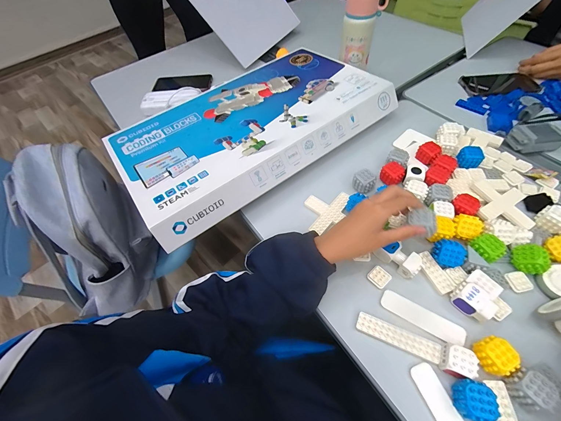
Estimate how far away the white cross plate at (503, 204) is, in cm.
42.7
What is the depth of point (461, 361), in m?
0.30
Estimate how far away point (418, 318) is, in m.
0.35
